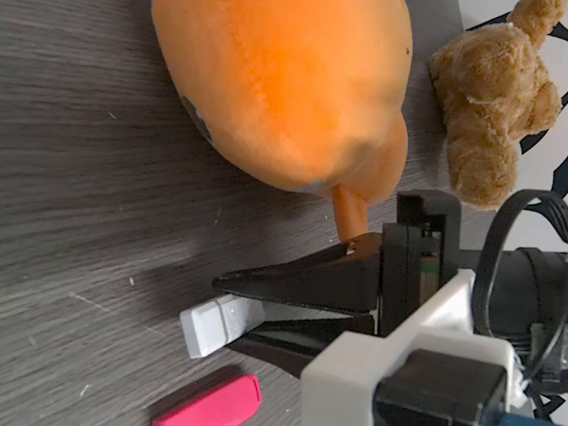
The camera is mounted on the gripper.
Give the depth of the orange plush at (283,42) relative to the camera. I'd say 7.0 inches.
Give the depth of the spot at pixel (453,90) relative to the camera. I'd say 20.2 inches.
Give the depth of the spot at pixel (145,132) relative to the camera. I'd say 8.8 inches.
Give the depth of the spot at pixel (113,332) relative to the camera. I'd say 7.4 inches.
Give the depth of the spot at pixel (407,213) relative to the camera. I'd say 8.0 inches.
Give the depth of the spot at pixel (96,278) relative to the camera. I'd say 7.4 inches.
